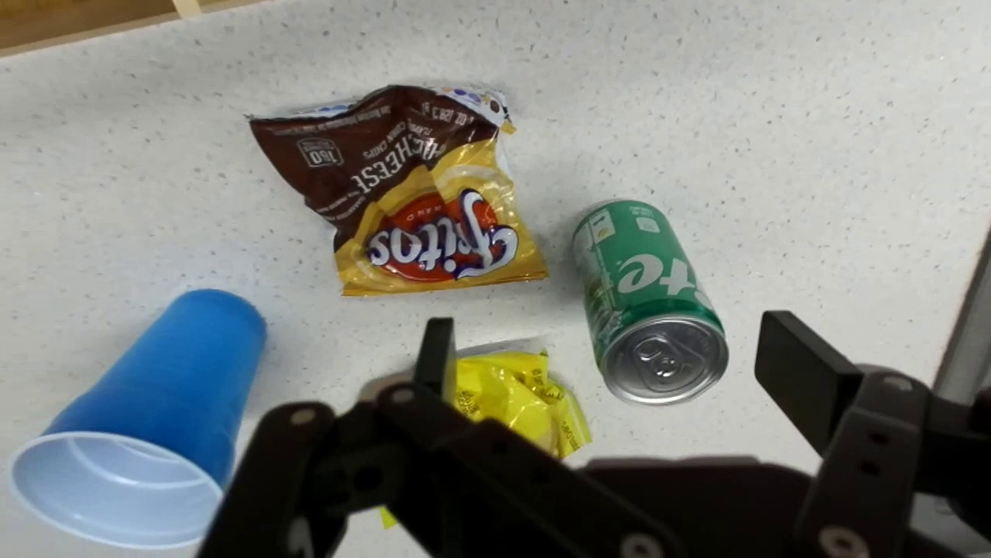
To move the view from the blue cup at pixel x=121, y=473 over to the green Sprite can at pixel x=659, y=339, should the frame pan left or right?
right

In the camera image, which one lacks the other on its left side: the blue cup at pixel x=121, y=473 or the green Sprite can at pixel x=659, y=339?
the blue cup

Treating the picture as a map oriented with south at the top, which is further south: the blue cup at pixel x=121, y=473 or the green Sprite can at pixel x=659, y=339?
the green Sprite can

